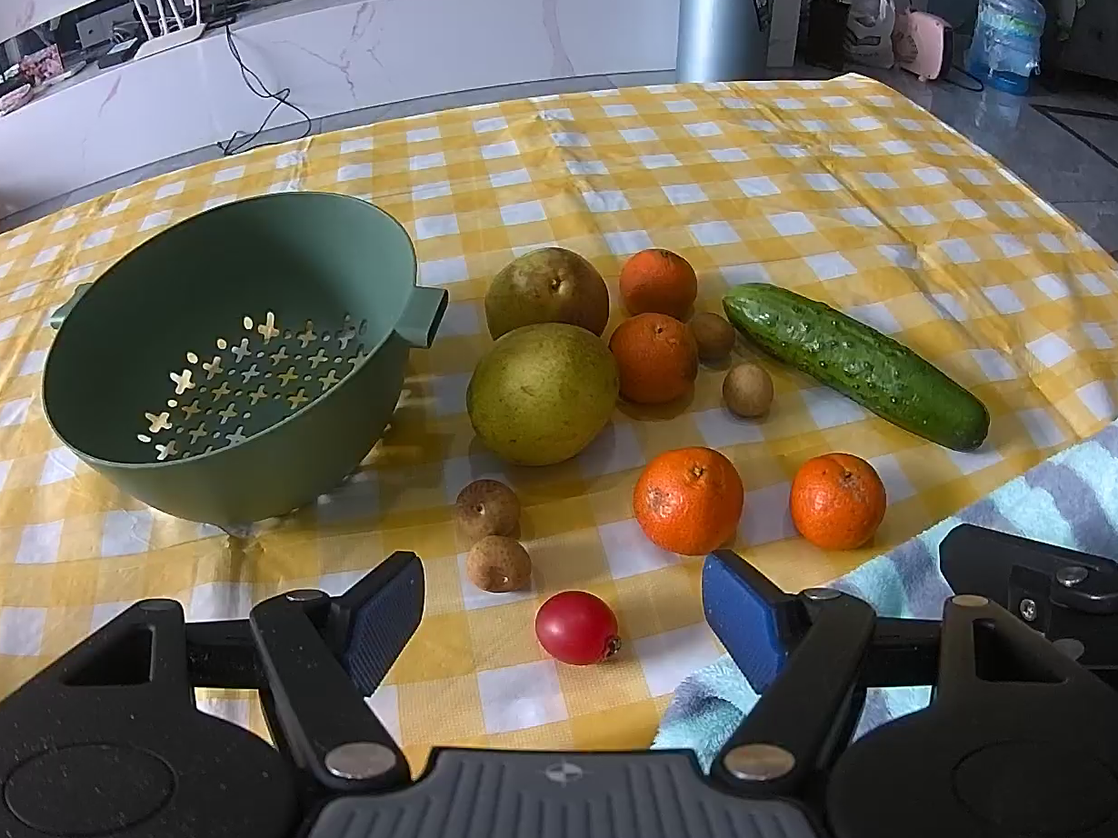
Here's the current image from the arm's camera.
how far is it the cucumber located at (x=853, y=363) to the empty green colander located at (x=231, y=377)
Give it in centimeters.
34.5

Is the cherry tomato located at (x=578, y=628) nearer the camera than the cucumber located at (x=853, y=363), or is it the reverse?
cherry tomato

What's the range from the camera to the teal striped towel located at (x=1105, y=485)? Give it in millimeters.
183

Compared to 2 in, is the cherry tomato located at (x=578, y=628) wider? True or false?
False.

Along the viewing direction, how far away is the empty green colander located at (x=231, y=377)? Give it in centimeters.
36.6

